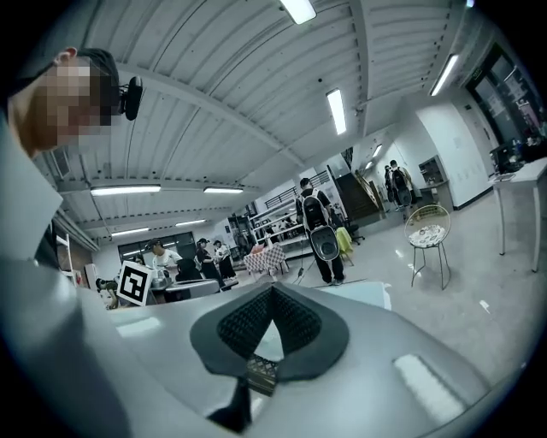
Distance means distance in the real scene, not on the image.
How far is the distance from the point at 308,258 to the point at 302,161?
9.986 feet

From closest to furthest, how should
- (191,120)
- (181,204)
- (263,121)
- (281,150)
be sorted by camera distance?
1. (191,120)
2. (263,121)
3. (281,150)
4. (181,204)

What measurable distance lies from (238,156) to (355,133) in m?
3.386

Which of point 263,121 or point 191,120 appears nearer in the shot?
point 191,120

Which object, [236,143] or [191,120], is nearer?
[191,120]

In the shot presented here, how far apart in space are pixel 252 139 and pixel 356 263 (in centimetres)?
310.0

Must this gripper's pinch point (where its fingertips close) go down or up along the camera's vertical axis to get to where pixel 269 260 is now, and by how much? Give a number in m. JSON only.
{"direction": "down", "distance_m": 0.861}

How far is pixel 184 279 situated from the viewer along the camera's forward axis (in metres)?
1.159

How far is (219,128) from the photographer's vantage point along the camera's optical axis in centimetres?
172.8

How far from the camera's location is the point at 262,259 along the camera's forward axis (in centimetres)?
285.0

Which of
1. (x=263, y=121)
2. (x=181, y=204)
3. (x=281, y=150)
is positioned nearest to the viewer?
(x=263, y=121)

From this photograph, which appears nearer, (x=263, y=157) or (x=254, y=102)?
(x=254, y=102)

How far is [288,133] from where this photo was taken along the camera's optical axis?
240.2 centimetres

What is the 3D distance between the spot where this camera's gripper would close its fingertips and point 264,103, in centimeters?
230.2

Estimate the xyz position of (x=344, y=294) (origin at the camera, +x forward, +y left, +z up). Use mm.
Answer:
(459, -300, -315)

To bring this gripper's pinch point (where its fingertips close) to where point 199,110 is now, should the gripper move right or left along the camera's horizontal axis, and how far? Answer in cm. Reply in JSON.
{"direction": "left", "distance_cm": 97.0}

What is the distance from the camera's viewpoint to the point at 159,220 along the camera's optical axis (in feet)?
11.329

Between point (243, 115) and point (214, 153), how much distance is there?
3.143ft

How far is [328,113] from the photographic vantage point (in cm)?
204.6

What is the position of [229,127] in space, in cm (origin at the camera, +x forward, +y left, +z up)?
(178.1, 70.5, 151.2)

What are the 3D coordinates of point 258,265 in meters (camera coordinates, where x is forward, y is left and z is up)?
(2.973, 0.340, -1.093)

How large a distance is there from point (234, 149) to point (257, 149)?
0.527 meters

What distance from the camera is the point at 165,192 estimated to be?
8.742ft

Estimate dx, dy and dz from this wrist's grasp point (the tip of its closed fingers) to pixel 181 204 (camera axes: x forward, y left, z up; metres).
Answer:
(3.501, 2.898, 0.530)

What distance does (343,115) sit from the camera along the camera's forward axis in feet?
5.315

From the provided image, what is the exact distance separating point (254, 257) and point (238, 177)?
7.449ft

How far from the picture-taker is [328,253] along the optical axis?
1.676 metres
